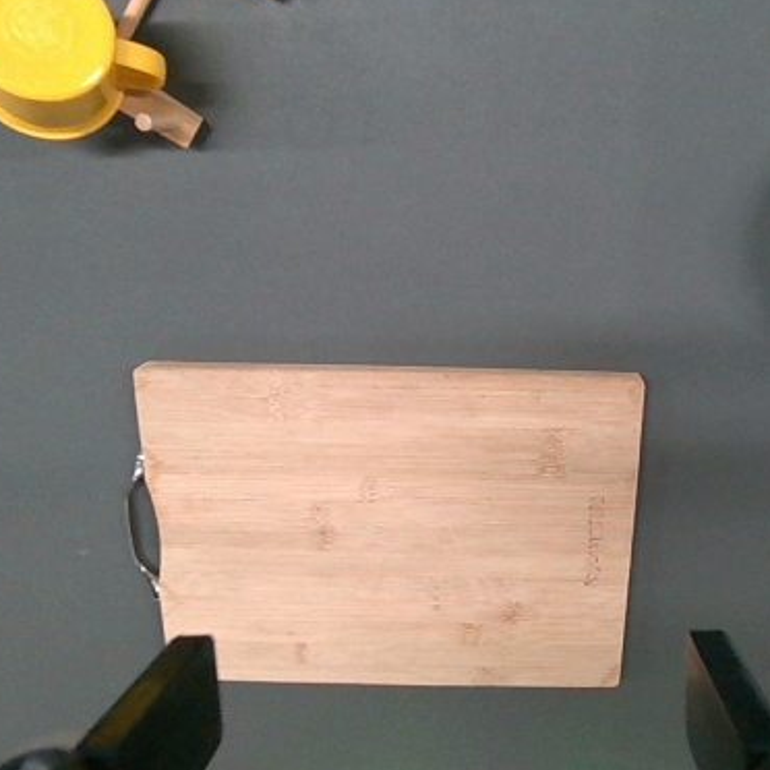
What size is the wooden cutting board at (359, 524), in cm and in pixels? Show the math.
True span ≈ 32.4 cm
Edge pixels: (157, 521), (631, 530)
Span in the image = √((631 - 157)² + (530 - 521)²) = 474 px
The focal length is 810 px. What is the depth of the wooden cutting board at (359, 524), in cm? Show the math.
Depth = focal length × true span / span in the image = 810 × 32.4 / 474 = 55.4 cm
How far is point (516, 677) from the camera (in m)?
0.59
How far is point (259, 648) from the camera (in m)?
0.58
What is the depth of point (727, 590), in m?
0.58
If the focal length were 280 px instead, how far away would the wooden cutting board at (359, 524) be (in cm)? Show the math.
Depth = focal length × true span / span in the image = 280 × 32.4 / 474 = 19.1 cm
